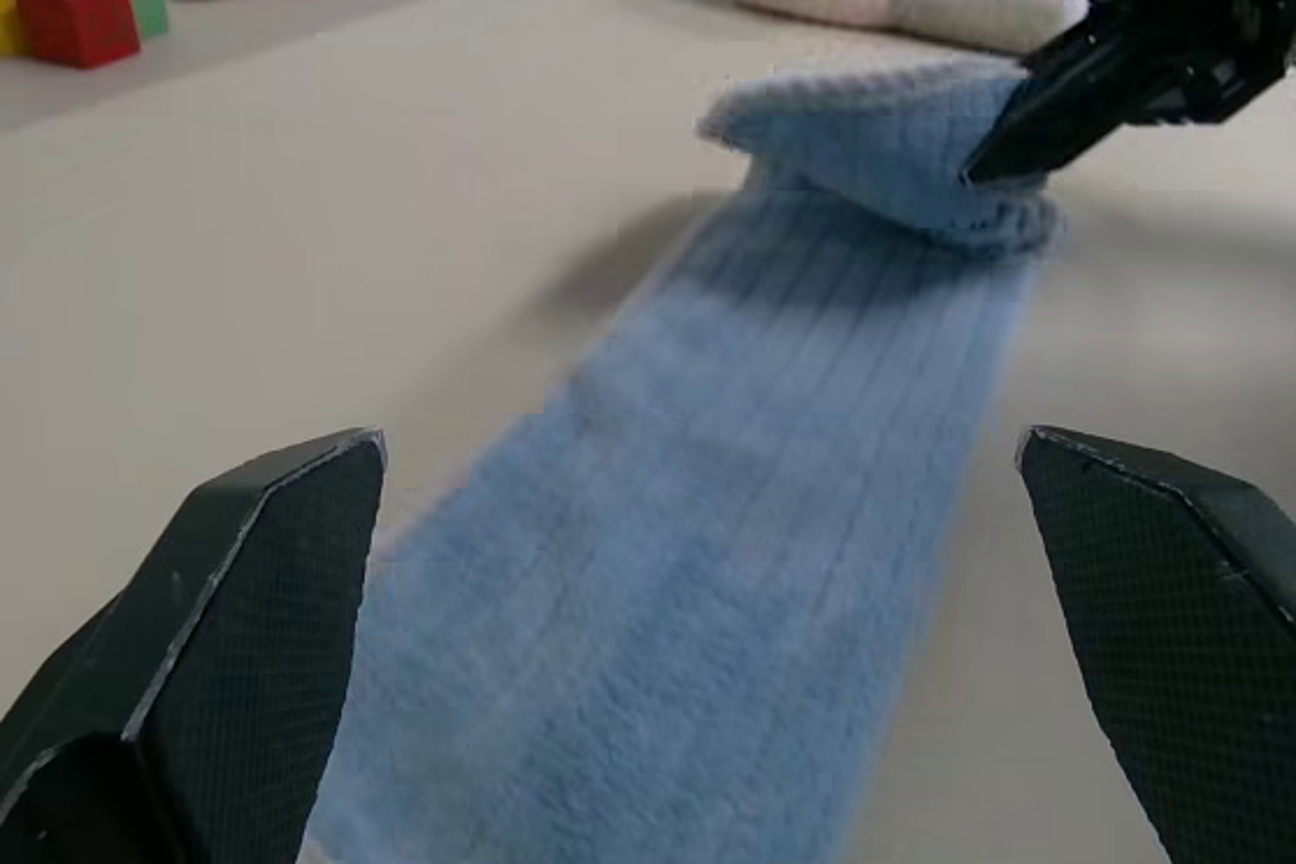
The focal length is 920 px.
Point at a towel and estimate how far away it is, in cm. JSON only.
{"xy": [635, 644], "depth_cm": 18.4}
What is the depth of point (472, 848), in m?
0.150
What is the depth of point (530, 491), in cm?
21.7
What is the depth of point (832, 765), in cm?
17.1
